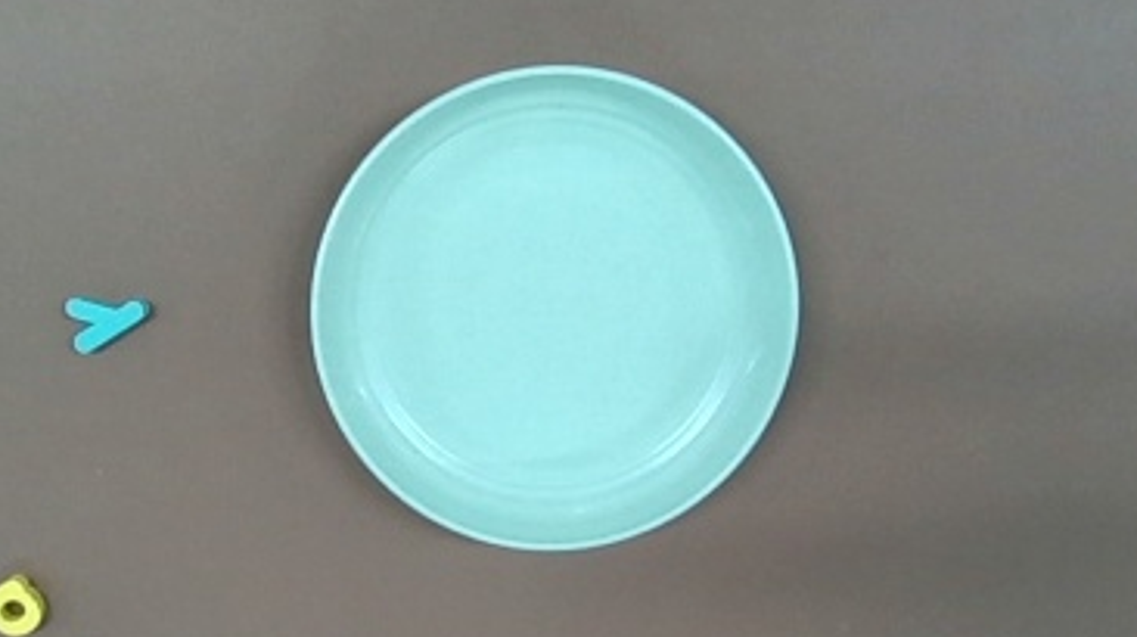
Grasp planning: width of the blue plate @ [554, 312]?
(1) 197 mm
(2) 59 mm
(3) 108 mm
1
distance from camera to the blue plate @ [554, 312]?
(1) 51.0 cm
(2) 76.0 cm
1
